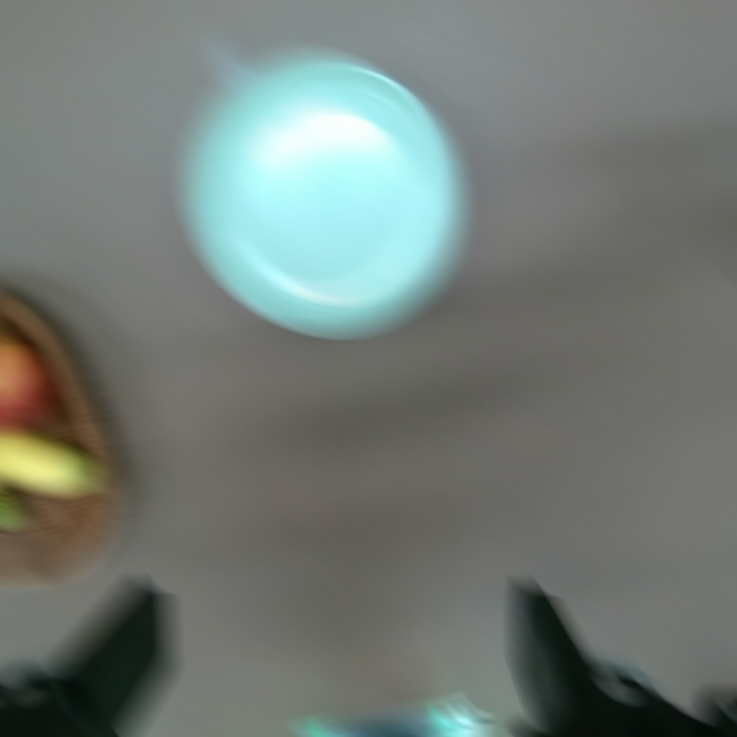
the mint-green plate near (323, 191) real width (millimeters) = 209
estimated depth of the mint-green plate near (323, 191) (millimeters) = 463
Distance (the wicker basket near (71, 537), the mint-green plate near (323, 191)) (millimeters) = 382
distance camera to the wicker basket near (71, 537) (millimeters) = 538
